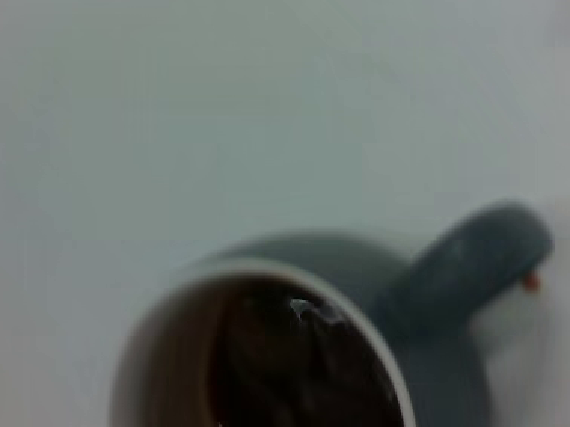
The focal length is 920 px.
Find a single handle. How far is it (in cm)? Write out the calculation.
Location: (472, 263)
Opposite edges: (435, 242), (484, 307)
Apparent size = sqrt((484 - 435)^2 + (307 - 242)^2) = 81 px
True size: about 1.9 cm
Distance from the camera = focal length * true size / apparent size = 920 * 1.9 / 81 = 21.6 cm
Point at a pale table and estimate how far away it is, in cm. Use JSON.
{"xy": [62, 12], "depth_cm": 34.9}
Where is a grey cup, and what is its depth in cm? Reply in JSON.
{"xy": [297, 374], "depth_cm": 28.6}
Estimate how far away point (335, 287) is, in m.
0.216
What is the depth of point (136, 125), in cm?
33.0
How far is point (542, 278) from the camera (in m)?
0.267
